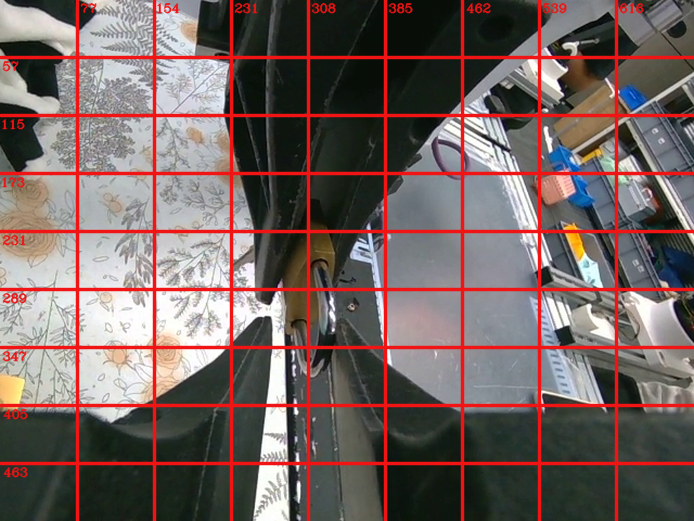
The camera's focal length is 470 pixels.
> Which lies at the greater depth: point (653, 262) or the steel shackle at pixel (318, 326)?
Point (653, 262).
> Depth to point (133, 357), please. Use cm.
Approximately 35.2 cm.
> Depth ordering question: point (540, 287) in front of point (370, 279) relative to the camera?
No.
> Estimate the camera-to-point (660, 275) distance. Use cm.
Approximately 343.1 cm.
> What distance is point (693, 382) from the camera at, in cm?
Approximately 98.9 cm.
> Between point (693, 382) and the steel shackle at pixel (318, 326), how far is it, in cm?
Approximately 113.1 cm.
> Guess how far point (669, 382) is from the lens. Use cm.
Approximately 100.0 cm.
